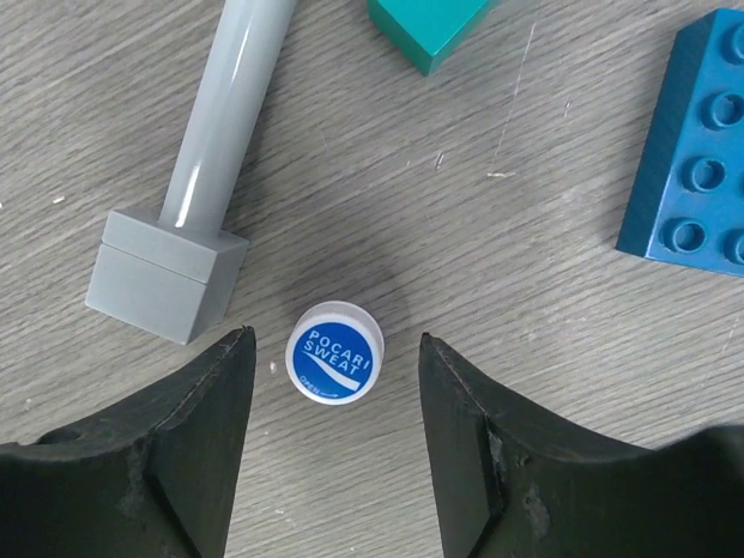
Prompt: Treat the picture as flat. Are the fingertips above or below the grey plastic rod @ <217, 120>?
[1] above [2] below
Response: 2

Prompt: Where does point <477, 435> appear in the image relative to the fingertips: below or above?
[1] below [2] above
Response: 1

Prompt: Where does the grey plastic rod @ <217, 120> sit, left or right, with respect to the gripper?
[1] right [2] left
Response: 2

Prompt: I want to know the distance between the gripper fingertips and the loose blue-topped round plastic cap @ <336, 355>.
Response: 0.8 centimeters

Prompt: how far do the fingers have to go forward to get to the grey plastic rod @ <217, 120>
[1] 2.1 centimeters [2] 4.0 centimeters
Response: 2

